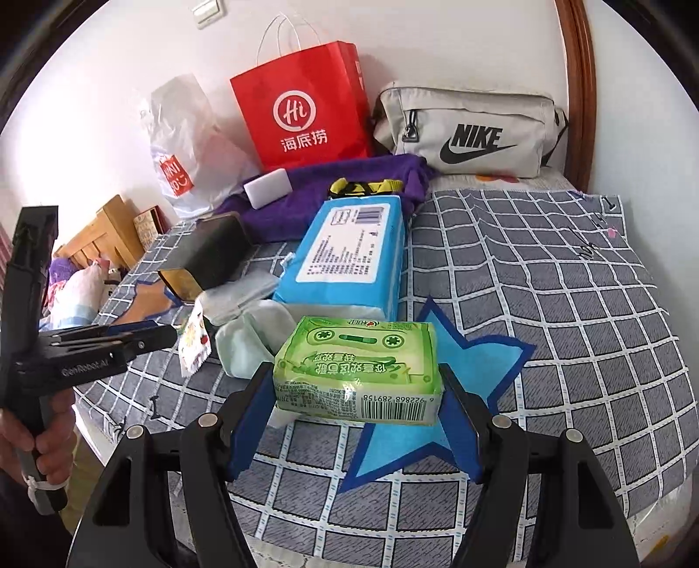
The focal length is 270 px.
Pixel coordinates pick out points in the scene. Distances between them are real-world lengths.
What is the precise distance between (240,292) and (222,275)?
8.7 centimetres

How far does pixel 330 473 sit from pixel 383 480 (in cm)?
3.7

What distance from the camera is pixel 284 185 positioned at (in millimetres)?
458

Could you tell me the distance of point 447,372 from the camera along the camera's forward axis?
101mm

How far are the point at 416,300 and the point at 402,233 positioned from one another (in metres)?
0.078

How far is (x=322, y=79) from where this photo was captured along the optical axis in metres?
0.352

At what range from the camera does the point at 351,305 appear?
0.605 feet

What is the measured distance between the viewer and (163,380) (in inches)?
9.08

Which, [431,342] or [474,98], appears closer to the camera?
[431,342]

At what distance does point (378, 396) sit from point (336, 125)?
0.475 metres

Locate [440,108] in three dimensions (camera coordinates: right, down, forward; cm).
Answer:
(14.3, -31.8, 35.4)

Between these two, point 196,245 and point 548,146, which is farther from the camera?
point 548,146

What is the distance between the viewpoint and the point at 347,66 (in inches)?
13.33

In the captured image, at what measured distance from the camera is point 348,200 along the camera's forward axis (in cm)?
28.6

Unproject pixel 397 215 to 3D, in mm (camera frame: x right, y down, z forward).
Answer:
(41, -81, 254)

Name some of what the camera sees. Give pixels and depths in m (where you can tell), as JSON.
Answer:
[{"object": "green tissue pack", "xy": [354, 367], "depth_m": 0.105}, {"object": "sachet", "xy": [192, 341]}]

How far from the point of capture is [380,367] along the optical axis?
4.10 inches

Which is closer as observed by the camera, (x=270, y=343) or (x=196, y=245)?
(x=270, y=343)
